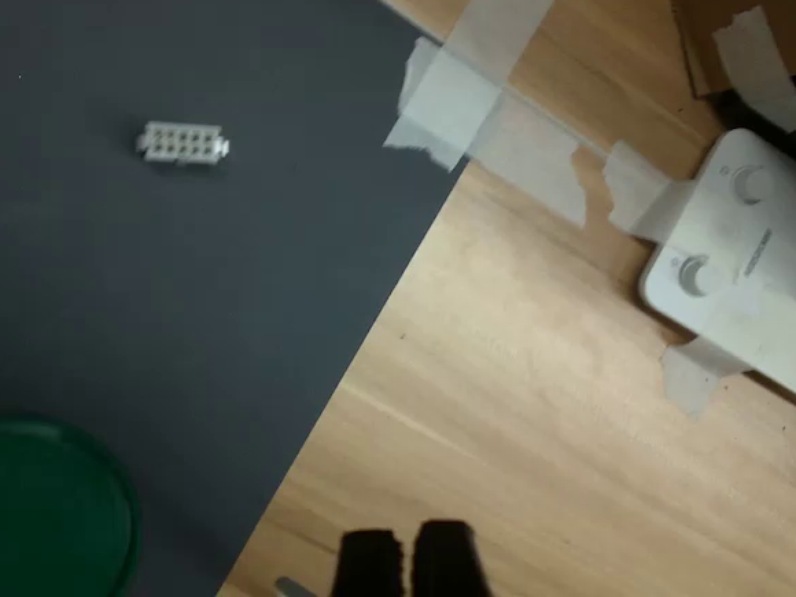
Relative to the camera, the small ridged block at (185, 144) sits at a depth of 29cm.
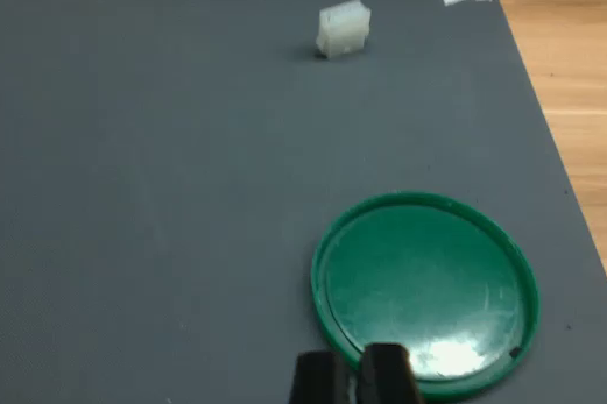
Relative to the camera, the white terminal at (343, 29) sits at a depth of 36cm.
